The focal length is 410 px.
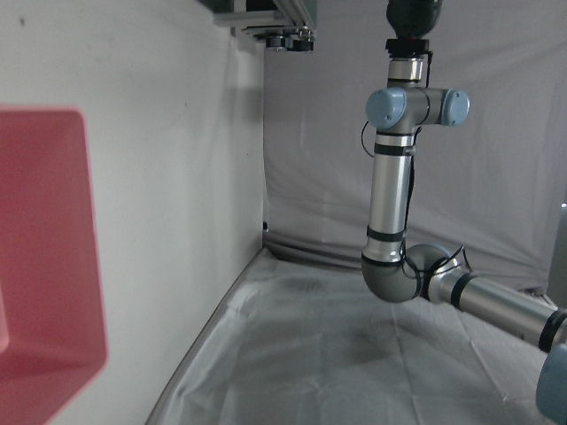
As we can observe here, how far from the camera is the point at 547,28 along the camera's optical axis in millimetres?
1131

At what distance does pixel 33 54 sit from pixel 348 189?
1054 mm

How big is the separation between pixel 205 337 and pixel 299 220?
0.605m

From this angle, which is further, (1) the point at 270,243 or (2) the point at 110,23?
(1) the point at 270,243

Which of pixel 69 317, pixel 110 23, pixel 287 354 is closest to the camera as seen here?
pixel 69 317

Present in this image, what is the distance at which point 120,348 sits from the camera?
1.962 ft

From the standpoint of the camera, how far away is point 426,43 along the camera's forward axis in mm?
853

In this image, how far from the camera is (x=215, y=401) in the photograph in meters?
0.784

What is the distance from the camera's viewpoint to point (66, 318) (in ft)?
1.251

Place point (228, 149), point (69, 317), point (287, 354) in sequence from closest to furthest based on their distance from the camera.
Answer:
point (69, 317) → point (287, 354) → point (228, 149)

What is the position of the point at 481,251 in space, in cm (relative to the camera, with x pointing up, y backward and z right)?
(-12.3, -129.9, 62.5)

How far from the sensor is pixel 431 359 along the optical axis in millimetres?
951

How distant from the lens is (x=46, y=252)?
366 millimetres

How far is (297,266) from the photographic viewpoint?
1.366 meters

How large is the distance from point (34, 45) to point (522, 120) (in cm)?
123.6

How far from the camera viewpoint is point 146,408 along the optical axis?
691mm

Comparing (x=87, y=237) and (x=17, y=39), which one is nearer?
(x=87, y=237)

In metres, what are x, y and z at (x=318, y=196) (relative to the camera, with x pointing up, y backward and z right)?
(0.055, -1.378, 0.113)

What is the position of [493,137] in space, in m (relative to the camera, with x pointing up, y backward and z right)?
(0.223, -1.220, 0.625)

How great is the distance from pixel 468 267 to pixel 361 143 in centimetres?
52.4

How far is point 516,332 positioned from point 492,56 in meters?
0.795

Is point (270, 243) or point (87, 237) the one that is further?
point (270, 243)

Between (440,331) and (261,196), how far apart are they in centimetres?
70.0
